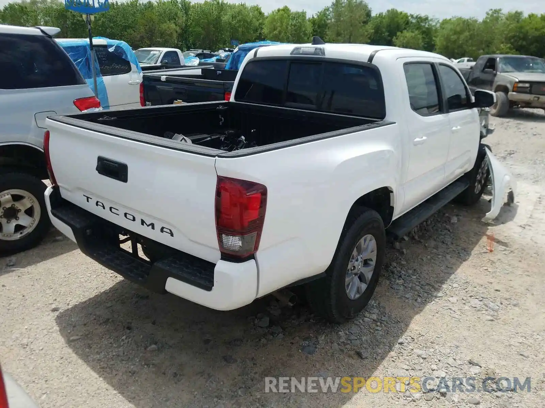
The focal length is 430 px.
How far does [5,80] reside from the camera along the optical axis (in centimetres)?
415

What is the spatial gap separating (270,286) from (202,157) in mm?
818

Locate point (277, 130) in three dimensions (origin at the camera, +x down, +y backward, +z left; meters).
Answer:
(-0.71, -4.16, -0.05)

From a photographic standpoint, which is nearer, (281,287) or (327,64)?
(281,287)

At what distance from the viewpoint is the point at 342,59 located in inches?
145

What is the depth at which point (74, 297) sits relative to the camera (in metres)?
3.58

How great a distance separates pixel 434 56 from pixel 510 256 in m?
2.28

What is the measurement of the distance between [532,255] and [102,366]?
440cm

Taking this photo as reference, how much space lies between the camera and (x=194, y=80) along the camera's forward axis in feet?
22.4

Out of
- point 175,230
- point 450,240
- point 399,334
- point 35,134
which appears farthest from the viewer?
point 450,240

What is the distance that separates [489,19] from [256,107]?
51.8m

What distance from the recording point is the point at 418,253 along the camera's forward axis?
462 cm

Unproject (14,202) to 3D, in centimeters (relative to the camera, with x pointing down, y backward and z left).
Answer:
(-2, -416, 248)

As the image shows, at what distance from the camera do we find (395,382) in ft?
9.20

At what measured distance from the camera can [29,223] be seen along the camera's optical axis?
169 inches

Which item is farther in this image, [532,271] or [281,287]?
[532,271]

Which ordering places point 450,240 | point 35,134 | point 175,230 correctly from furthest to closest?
point 450,240 → point 35,134 → point 175,230

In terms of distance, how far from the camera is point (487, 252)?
4730mm

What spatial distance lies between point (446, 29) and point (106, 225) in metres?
56.6

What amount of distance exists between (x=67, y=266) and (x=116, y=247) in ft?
4.56

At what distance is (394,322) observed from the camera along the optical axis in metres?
3.39

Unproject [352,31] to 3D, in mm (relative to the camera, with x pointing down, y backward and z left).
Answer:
(-25905, -65000, -11993)
